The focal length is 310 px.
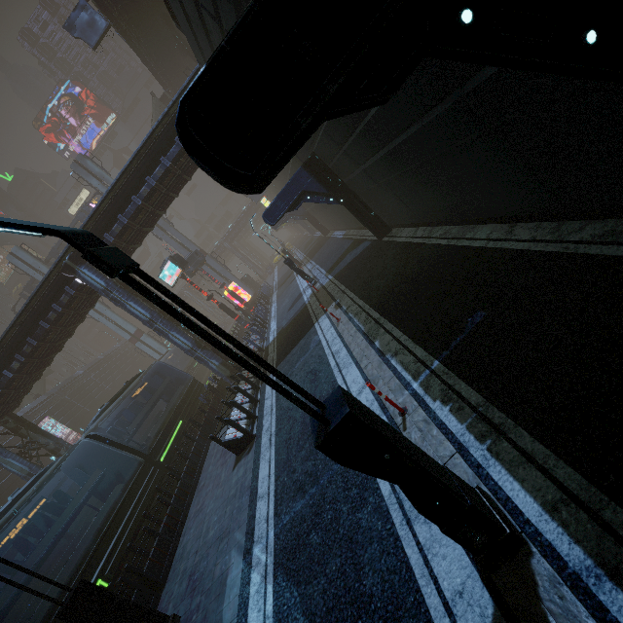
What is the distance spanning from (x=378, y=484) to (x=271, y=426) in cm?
598

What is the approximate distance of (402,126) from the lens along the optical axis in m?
7.00

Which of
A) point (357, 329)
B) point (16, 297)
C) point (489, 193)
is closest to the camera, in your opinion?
point (489, 193)

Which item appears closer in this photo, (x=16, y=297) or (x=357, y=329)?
(x=357, y=329)

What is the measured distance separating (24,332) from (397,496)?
74.6 feet

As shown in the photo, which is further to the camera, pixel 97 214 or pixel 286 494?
pixel 97 214

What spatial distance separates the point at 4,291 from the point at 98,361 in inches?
1643

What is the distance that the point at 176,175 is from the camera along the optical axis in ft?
58.5

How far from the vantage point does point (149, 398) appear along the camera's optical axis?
18219mm

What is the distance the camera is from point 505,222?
7.39m

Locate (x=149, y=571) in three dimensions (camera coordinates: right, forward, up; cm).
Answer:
(-476, 916, -765)

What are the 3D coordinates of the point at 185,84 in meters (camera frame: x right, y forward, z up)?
(-6.37, 15.74, 11.49)

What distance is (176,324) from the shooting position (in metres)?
20.1

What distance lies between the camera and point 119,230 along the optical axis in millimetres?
17688

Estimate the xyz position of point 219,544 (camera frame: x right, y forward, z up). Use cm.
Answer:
(-242, 819, -613)

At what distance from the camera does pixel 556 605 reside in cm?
275

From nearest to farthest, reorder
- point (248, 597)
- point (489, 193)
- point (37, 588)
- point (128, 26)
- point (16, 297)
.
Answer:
point (248, 597) < point (489, 193) < point (37, 588) < point (128, 26) < point (16, 297)

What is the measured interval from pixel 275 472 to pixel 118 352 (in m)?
61.2

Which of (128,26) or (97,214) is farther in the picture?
(128,26)

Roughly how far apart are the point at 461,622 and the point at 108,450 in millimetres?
14655

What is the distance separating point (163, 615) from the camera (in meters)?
7.14

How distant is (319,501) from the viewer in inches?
243

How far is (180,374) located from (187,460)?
8988 millimetres
